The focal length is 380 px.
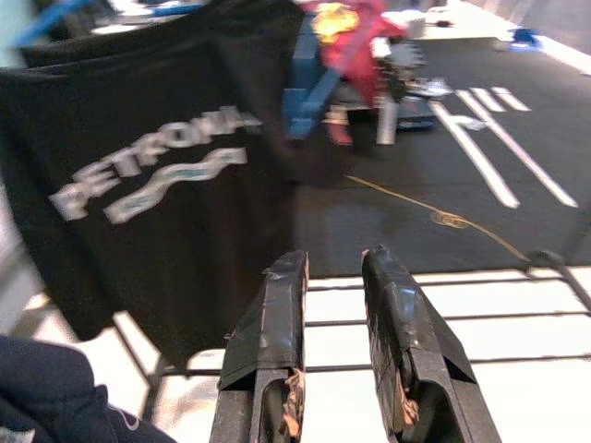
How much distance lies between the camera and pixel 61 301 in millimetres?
426

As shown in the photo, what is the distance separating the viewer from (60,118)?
1.124 feet

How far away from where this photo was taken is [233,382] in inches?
2.52

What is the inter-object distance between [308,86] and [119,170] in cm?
25.2

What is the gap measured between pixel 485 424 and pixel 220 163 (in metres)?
0.44

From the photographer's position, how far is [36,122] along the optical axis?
13.03 inches

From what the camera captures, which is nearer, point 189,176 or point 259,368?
point 259,368

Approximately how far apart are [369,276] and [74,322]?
472mm

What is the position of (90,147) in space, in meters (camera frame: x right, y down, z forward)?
(-0.207, -0.069, 0.372)

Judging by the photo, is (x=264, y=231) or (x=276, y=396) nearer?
(x=276, y=396)

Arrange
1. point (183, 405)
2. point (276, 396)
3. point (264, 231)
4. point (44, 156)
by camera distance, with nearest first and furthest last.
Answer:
point (276, 396)
point (44, 156)
point (264, 231)
point (183, 405)

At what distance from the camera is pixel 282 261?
0.323ft

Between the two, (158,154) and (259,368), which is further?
(158,154)

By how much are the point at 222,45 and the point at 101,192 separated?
20.4 cm

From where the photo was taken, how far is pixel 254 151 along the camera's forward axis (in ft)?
1.61

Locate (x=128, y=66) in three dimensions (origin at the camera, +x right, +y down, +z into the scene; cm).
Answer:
(-16.1, -14.3, 35.7)

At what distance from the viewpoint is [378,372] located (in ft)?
0.27

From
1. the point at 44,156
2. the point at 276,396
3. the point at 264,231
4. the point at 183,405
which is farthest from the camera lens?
the point at 183,405

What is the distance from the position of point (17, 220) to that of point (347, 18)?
147.5 centimetres

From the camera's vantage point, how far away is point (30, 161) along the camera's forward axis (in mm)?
342

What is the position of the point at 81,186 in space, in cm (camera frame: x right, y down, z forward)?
(-22.2, -3.0, 38.4)

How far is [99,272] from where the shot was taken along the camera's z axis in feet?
1.45
